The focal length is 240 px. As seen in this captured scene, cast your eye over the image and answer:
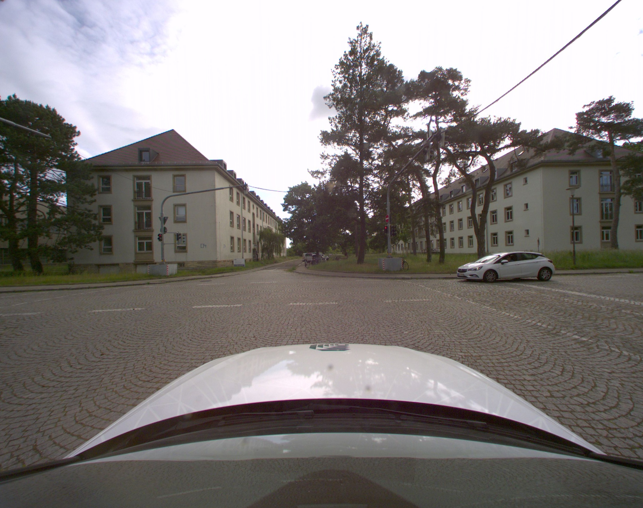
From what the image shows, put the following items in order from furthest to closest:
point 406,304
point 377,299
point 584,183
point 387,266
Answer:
point 584,183, point 387,266, point 377,299, point 406,304

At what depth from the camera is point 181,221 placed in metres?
28.1

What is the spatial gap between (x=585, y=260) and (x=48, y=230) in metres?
43.1

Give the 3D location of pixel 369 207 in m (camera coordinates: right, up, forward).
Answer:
(4.34, 4.50, 24.26)

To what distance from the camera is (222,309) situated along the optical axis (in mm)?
6927

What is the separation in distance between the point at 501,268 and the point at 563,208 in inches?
1132

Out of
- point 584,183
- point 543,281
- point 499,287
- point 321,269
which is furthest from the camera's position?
point 584,183

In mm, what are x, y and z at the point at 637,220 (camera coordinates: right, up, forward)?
(39221, 3991, 30255)

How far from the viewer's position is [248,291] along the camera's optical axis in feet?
33.6

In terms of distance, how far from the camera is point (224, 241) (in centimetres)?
3047

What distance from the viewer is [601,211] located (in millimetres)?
30033

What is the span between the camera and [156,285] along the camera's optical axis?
14.3m

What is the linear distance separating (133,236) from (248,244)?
16.1 m

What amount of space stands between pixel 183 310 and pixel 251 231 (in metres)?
37.9

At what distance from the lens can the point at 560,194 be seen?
29845 mm

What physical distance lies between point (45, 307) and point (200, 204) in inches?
865

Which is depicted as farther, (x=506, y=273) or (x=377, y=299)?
(x=506, y=273)

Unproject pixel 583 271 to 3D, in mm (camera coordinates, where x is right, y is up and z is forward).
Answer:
(15291, -1136, 14304)

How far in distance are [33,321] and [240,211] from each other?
32.9 m

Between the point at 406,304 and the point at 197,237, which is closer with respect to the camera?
the point at 406,304

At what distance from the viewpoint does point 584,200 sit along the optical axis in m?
30.0

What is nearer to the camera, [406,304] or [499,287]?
[406,304]

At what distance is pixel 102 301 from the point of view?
352 inches
